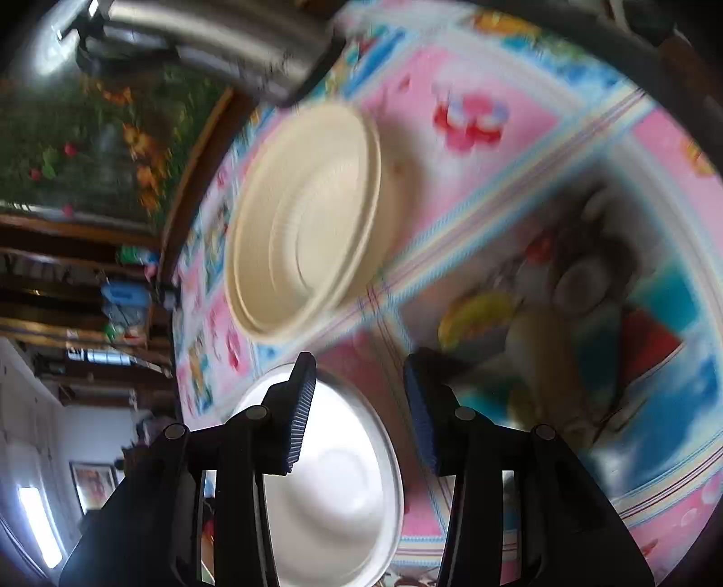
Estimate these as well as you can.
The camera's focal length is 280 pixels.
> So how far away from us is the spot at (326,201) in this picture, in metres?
The camera is 0.183 m from the spot at (326,201).
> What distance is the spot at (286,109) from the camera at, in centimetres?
Approximately 26.8 cm.
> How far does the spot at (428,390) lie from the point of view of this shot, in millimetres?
Approximately 89 mm.
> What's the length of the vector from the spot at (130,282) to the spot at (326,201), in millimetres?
They're about 1814 mm apart.
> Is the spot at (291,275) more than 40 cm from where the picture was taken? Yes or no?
No.
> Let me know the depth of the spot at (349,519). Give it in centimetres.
12.8 cm.
